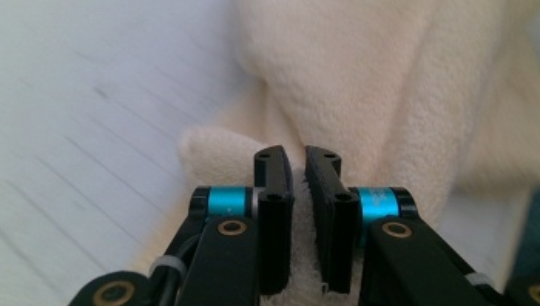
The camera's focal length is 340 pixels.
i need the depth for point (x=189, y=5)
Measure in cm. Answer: 29.7 centimetres.
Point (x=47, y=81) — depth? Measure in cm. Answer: 23.7 centimetres.
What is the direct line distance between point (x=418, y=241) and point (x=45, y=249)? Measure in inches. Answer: 7.0 inches.
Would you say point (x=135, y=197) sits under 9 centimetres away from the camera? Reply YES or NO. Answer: NO.
